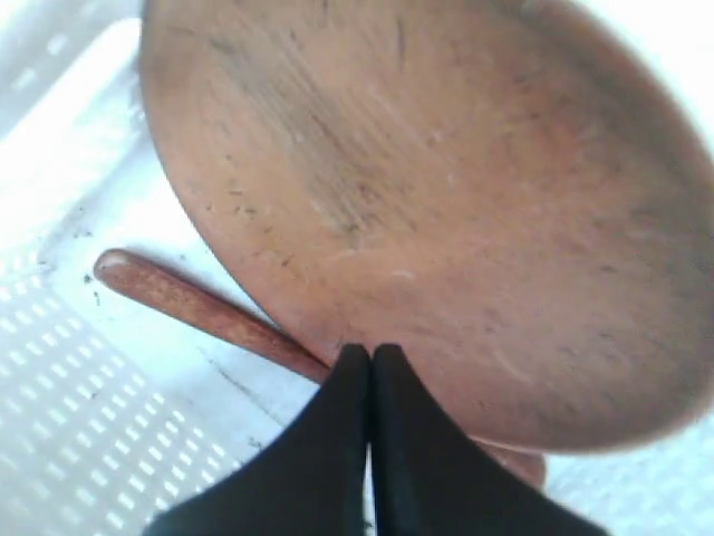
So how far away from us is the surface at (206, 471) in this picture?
8.2 in.
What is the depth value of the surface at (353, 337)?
6.7 in.
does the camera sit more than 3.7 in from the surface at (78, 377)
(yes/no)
Yes.
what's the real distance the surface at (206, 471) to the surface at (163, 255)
3.3 in.
